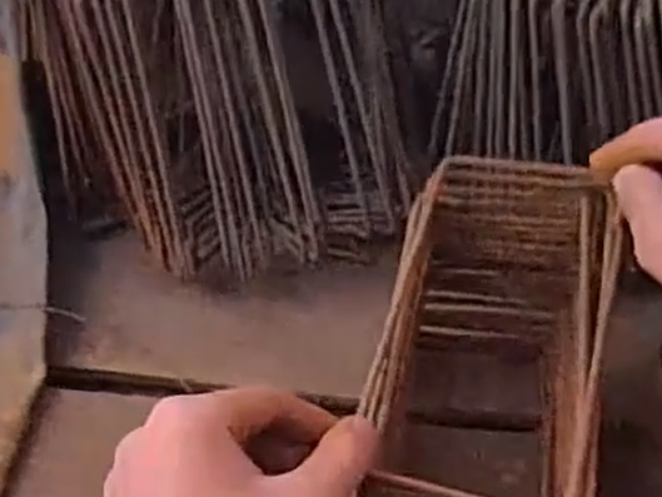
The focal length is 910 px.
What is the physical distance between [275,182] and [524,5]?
18.5 centimetres

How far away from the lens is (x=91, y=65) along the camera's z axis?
0.586 metres

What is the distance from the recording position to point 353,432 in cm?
37.0

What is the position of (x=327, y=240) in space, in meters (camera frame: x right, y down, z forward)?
(-0.004, -0.002, 0.620)

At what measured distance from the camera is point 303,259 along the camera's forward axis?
0.619m

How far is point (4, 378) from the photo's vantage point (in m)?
0.570

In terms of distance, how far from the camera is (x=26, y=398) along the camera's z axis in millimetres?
558

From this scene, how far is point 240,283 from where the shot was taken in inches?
24.48

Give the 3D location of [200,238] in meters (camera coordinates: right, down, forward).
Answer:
(-0.089, -0.004, 0.615)

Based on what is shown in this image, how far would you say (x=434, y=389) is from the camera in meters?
0.552

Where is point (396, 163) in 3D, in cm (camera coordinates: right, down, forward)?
(4.2, -5.3, 62.2)

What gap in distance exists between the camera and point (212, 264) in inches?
24.33

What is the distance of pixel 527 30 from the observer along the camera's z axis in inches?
21.57
